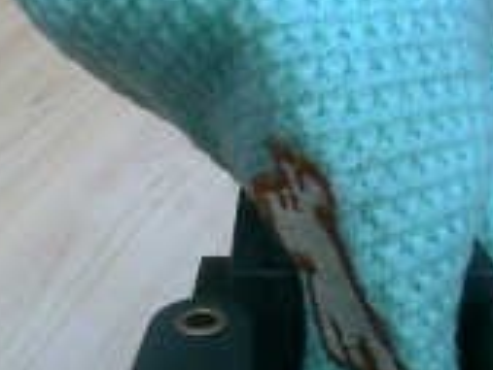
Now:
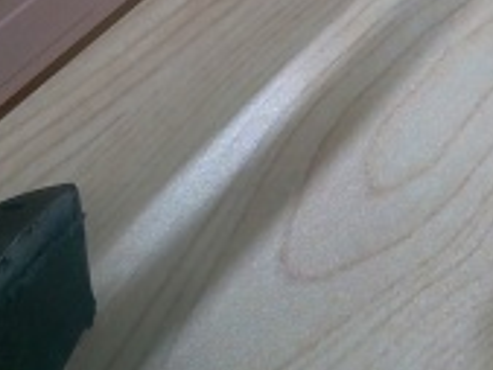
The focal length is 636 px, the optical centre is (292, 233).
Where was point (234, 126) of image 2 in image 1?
out of view
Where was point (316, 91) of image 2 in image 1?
out of view
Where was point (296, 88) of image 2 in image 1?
out of view
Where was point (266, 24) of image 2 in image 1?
out of view
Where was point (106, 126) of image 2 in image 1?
out of view
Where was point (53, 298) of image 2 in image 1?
out of view
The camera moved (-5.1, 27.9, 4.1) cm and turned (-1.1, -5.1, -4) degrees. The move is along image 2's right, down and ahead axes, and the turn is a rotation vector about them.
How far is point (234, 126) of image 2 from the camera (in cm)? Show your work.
Same point in image 1: out of view, so can't triangulate
Depth ~ 11.5 cm
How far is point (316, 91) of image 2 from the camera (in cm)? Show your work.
Same point in image 1: out of view, so can't triangulate
Depth ~ 11.9 cm
